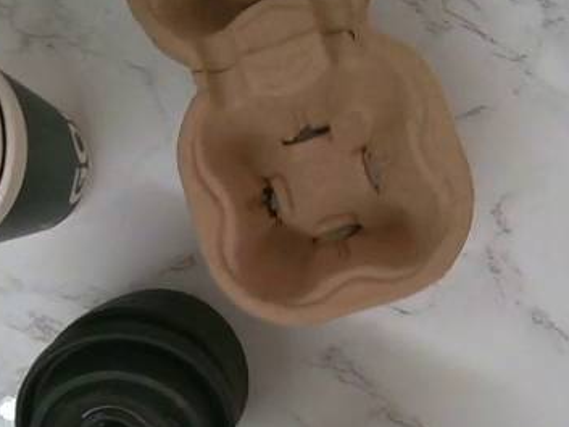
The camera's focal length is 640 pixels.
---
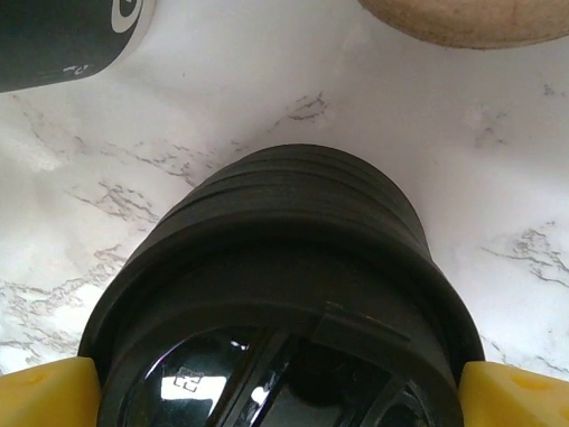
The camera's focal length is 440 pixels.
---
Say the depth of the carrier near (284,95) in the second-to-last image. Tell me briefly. Roughly 26.0 cm.
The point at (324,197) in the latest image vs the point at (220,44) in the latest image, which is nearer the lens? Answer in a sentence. The nearer one is the point at (324,197) in the latest image.
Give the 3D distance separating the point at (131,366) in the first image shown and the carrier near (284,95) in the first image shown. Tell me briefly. Somewhere around 12.2 cm.
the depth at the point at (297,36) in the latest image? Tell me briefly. 14.2 cm, roughly.
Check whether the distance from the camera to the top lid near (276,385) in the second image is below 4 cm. nope
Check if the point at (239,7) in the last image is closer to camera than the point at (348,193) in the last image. nope
